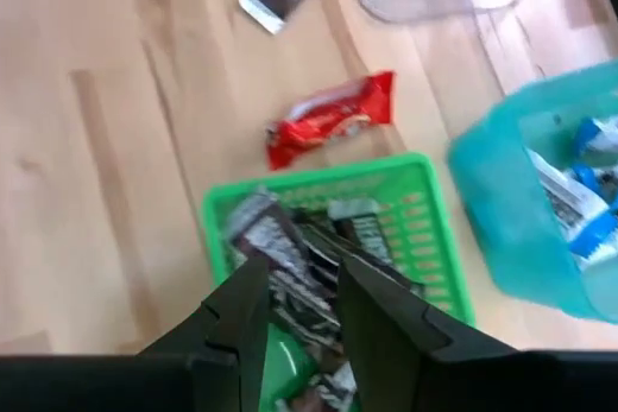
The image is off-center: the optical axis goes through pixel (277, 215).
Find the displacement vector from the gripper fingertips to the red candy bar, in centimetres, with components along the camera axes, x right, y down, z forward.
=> 2.0, -7.2, 11.5
